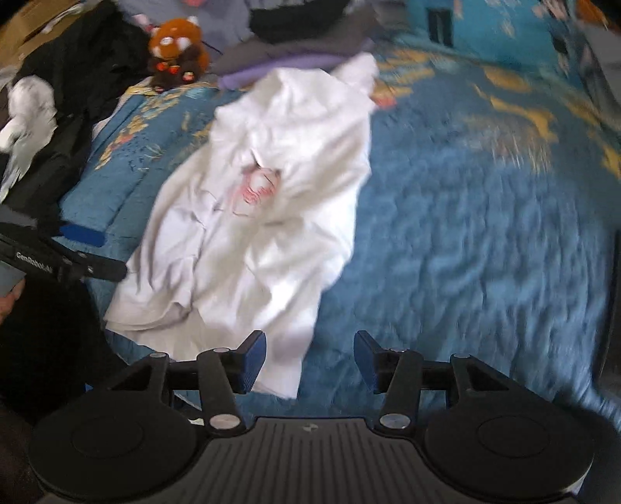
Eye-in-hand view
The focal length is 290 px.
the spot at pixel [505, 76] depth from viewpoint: 32.0cm
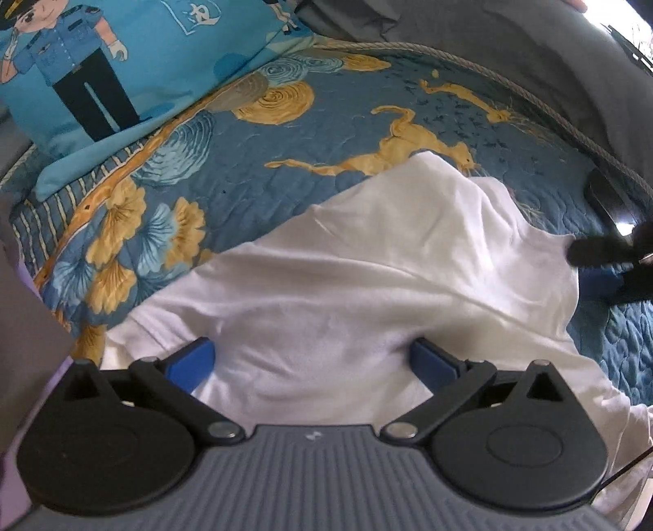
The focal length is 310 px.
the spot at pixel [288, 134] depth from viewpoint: 22.5cm
